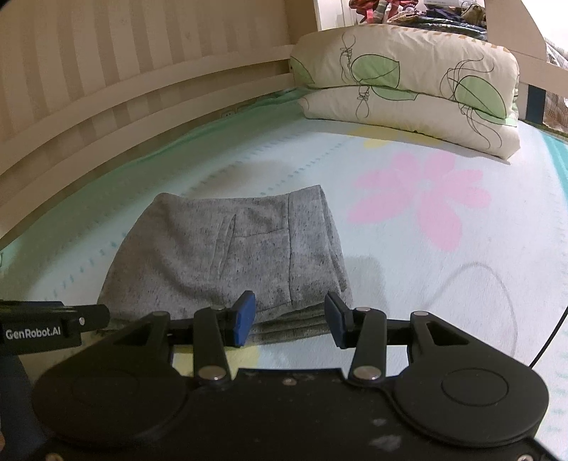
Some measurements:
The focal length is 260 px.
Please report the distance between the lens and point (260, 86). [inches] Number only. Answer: 38.4
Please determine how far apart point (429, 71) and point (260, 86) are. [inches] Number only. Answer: 28.1
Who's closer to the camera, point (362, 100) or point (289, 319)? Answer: point (289, 319)
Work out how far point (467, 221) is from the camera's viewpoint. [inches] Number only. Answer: 11.8
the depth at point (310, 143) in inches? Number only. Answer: 23.3
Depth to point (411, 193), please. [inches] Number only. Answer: 14.5
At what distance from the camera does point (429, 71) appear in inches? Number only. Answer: 18.6
